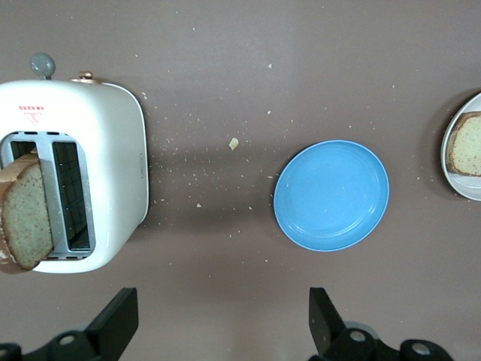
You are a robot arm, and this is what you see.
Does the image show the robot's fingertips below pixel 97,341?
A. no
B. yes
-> A
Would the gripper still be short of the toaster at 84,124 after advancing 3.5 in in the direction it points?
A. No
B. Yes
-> B
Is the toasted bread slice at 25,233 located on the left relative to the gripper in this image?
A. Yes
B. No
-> A
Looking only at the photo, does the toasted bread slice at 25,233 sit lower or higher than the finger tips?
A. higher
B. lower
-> A
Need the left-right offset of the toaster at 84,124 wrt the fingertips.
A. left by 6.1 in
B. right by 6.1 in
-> A
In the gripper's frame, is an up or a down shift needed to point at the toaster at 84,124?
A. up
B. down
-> A
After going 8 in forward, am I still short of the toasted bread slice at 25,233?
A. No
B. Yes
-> A
